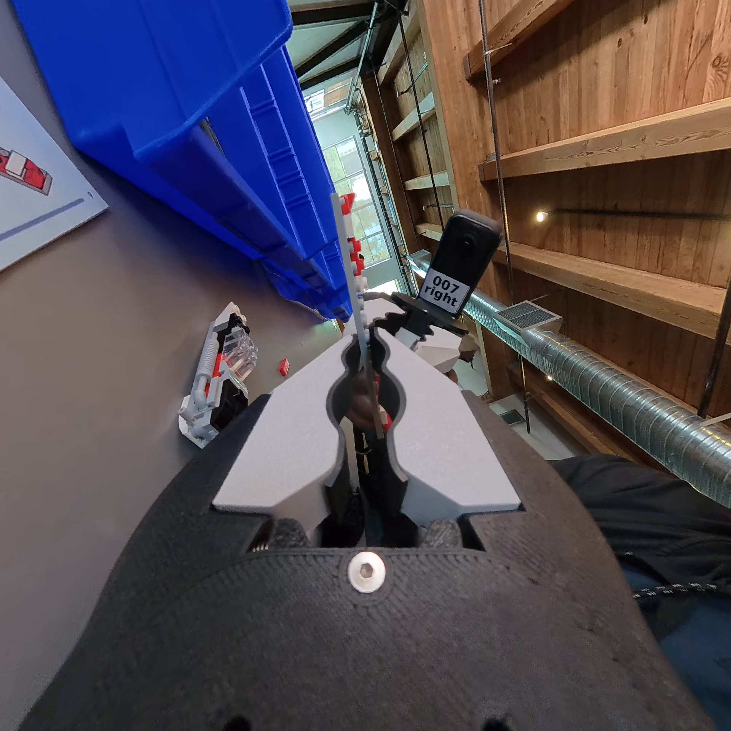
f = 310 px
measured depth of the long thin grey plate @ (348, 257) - 12.6 centimetres
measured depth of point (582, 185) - 321.6 centimetres
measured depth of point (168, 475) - 11.6 centimetres
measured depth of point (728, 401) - 260.2 centimetres
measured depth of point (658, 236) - 265.9 centimetres
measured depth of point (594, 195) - 313.0 centimetres
